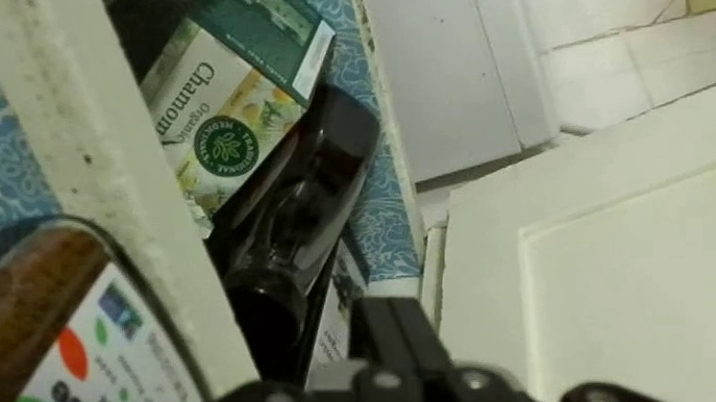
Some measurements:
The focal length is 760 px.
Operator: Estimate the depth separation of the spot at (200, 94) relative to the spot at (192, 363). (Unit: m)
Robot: Around 0.172 m
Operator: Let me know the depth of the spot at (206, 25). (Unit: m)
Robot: Around 0.337 m
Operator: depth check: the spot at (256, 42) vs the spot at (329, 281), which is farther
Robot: The spot at (329, 281)
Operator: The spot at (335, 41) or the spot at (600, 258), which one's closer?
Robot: The spot at (600, 258)
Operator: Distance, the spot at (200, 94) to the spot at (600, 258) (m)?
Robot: Around 0.205 m
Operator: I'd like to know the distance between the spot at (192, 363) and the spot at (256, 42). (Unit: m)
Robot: Around 0.213 m
